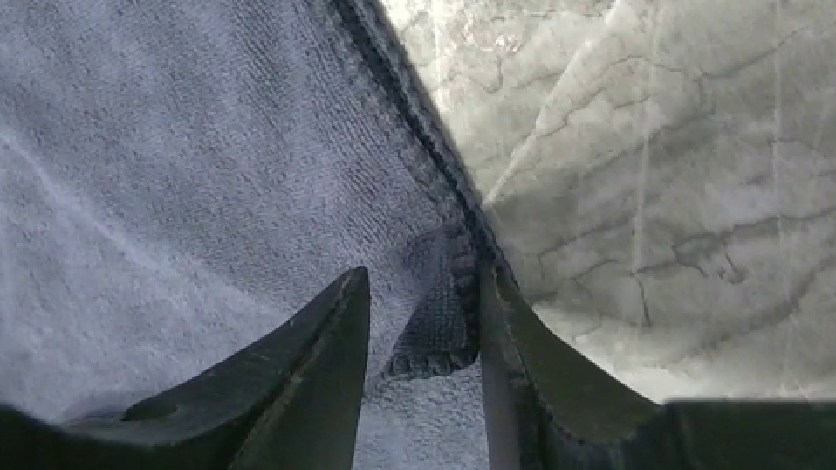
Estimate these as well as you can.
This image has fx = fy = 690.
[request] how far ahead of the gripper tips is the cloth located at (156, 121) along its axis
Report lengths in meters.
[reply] 0.044 m
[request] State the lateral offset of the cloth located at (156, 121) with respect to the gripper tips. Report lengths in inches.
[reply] Left: 2.7 in
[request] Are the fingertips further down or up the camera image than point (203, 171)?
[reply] Down
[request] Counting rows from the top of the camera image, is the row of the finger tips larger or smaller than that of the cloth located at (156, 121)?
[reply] Larger
